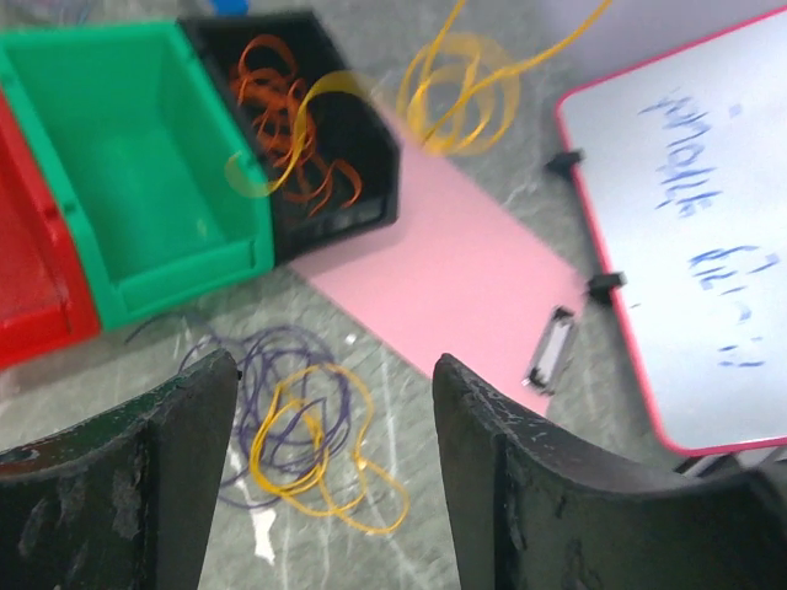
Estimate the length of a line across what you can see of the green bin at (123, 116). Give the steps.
Real size ≈ 12.2 cm
Edges: (49, 186), (226, 109)
Apparent size = √((226 - 49)² + (186 - 109)²) = 193 px
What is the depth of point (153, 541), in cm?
8.9
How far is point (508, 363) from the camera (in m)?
0.474
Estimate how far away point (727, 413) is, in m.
0.446
